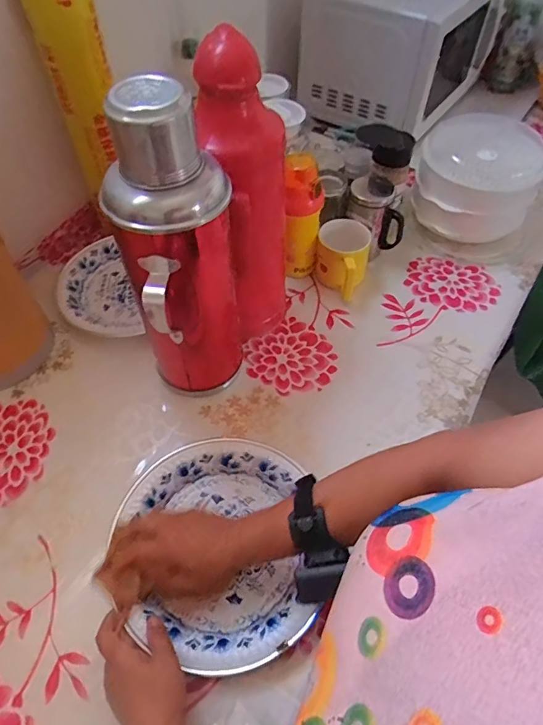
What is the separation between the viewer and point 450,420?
0.649 meters

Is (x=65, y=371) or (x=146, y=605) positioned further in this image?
(x=65, y=371)

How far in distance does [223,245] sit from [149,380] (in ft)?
0.873

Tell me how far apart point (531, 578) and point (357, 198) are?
2.128ft

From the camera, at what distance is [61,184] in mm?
770

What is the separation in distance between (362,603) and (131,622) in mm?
309

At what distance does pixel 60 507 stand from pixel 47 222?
1.573 feet

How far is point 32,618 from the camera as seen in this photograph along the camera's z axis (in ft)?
1.630

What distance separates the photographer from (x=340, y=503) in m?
0.417

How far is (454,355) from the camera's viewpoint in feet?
2.357

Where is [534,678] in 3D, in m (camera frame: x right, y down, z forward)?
(0.105, 0.126, 0.185)

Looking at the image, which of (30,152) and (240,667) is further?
(30,152)

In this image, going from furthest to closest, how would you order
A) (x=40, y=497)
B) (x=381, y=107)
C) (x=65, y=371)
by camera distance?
1. (x=381, y=107)
2. (x=65, y=371)
3. (x=40, y=497)

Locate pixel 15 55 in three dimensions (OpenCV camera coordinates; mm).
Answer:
(-356, -428, 646)

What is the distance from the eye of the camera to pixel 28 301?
647 millimetres

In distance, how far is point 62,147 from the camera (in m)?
0.742

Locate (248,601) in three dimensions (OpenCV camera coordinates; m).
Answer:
(-0.025, 0.260, 0.506)

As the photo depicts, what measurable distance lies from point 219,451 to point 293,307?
29.8 cm

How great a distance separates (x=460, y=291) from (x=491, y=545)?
0.651m

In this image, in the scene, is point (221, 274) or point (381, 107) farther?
point (381, 107)

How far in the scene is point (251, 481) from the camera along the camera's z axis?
587mm

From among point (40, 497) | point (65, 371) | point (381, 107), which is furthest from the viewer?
point (381, 107)

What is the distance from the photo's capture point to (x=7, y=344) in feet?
2.039
